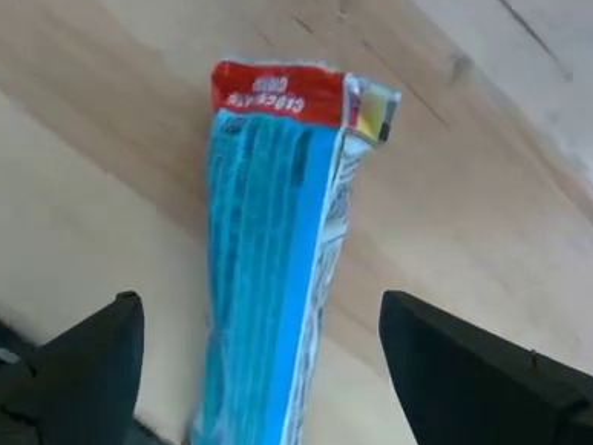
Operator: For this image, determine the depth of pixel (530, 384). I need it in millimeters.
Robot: 71mm
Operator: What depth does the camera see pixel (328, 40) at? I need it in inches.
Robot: 4.3in
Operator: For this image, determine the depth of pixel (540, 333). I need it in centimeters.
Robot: 13.7cm
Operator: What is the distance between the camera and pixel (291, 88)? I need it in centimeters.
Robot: 9.7cm
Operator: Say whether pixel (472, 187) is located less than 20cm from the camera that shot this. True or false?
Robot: true
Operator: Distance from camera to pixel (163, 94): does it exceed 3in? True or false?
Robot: true
